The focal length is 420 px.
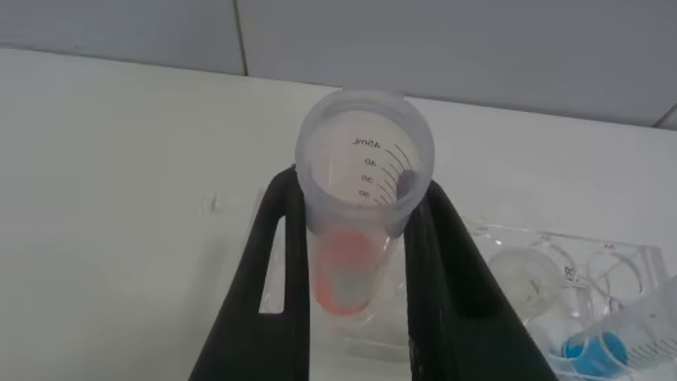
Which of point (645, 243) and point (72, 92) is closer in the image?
point (645, 243)

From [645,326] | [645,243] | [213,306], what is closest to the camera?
[645,326]

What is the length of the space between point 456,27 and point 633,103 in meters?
0.184

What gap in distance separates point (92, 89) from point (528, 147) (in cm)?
42.6

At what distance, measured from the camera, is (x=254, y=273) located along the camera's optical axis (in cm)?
8.9

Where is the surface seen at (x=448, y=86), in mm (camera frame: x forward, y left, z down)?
(408, -105, -99)

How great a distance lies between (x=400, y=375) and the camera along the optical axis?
269 mm

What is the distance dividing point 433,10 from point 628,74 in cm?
18.0

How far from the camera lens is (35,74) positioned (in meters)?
0.421

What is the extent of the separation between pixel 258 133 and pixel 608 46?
30.4 cm

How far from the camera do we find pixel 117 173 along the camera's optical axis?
0.353 m

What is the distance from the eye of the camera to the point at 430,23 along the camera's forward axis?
0.359m

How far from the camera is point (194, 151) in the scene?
370 millimetres

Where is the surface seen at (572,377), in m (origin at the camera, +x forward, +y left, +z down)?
(0.263, -0.146, 0.117)

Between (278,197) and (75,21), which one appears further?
(75,21)

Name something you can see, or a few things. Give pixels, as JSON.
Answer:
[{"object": "clear tube rack", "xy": [579, 287]}]

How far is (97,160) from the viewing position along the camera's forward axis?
1.180 feet

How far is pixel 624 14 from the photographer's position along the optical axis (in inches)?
13.02
